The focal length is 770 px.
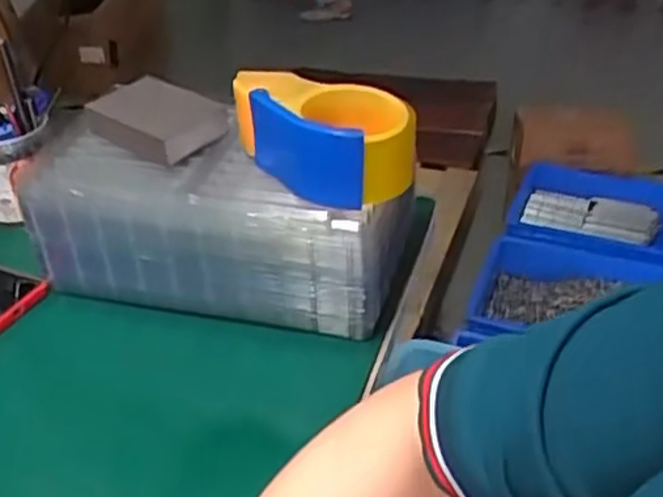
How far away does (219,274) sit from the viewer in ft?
1.84

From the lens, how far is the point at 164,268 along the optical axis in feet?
1.86

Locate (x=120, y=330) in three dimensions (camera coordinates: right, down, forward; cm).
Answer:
(-16.2, 6.3, 58.6)

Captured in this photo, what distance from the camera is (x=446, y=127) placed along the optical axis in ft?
6.98

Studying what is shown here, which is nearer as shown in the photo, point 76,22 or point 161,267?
point 161,267

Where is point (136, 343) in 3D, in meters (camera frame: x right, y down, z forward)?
(-0.147, 0.072, 0.576)

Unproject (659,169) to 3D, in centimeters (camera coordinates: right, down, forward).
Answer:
(82.8, -20.0, 198.4)

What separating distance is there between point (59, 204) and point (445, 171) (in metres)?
1.49

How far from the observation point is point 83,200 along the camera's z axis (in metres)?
0.55

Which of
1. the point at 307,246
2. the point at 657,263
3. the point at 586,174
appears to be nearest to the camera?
the point at 307,246

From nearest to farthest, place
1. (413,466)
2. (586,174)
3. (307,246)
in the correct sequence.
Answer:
(413,466) → (307,246) → (586,174)

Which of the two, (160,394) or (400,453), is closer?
(400,453)

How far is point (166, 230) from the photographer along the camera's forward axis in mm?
541

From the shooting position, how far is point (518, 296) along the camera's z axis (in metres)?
1.55

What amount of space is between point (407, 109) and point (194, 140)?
0.565ft

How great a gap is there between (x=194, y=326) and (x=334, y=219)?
14.4 cm

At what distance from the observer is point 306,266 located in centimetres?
53.7

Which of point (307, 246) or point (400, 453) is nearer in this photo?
point (400, 453)

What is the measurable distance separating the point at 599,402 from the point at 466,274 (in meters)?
1.55

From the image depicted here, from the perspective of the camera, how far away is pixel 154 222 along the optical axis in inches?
21.21

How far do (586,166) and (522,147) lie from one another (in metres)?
0.18

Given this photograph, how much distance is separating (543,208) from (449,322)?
329 millimetres

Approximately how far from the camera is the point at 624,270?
155.9 cm
